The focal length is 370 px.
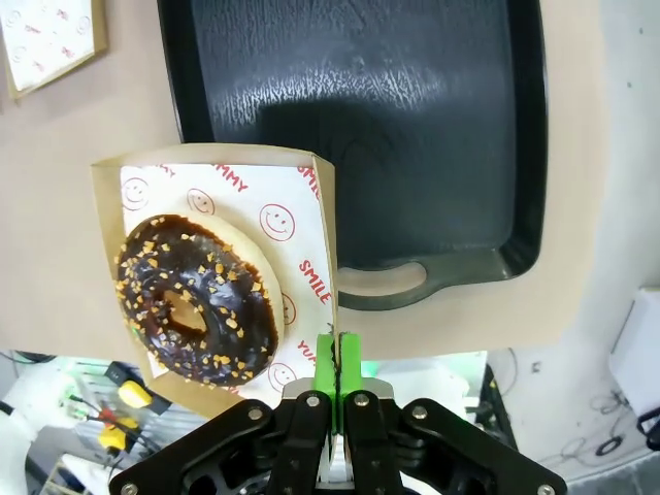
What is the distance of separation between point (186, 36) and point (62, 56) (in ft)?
0.47

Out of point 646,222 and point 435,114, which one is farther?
point 646,222

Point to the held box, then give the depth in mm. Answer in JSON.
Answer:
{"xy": [315, 222], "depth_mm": 144}

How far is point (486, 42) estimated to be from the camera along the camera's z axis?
242 millimetres

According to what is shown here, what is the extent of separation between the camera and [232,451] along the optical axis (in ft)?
0.28

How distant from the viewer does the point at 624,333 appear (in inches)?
55.07

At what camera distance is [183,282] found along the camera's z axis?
14.1 cm

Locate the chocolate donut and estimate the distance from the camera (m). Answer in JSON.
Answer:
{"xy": [195, 299], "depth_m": 0.143}

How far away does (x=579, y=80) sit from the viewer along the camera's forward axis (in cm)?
24.9

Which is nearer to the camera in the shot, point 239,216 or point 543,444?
point 239,216

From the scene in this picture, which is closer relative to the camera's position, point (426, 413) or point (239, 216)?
point (426, 413)

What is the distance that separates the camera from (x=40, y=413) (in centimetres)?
57.7

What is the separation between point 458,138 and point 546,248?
0.467 ft

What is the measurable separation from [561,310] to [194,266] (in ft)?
1.23

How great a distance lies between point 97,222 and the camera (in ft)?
1.11

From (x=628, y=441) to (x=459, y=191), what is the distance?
293.4cm

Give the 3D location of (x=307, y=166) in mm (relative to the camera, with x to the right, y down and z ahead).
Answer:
(-10, -33, 135)

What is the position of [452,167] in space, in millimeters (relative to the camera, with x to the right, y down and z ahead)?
(96, -73, 291)

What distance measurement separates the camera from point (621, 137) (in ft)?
3.30
